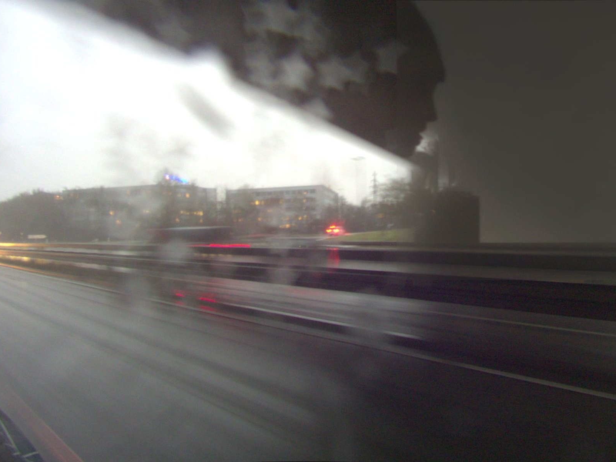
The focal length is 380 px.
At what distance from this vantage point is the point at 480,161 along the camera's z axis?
24.1m

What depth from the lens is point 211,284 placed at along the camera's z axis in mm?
12392

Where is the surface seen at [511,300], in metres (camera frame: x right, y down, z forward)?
(2.66, 0.89, 5.07)

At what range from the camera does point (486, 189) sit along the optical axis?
2888 cm

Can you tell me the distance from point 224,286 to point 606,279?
31.2 ft

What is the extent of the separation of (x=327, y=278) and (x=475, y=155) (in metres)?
18.5

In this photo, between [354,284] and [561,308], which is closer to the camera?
[561,308]

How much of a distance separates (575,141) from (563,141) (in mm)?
2108

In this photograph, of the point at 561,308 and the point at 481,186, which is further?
the point at 481,186

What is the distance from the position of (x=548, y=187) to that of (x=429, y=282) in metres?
30.5

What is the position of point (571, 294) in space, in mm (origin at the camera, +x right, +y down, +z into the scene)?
(3155, 737, 4638)

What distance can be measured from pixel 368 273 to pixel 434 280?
1.59 metres

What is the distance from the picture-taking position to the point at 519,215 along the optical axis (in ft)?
105

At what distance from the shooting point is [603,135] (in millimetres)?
13698

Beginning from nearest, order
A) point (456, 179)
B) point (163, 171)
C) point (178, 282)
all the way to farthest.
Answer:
point (178, 282), point (456, 179), point (163, 171)

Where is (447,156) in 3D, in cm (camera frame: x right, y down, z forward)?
(643, -335, 1784)

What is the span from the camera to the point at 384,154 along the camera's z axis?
22.3 m

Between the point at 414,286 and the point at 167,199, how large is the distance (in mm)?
71342

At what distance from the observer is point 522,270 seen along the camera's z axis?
524cm

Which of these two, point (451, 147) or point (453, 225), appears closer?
point (451, 147)

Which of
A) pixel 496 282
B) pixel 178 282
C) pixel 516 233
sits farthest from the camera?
pixel 516 233

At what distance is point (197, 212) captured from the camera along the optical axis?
7609 cm

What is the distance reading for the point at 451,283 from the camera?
5596mm
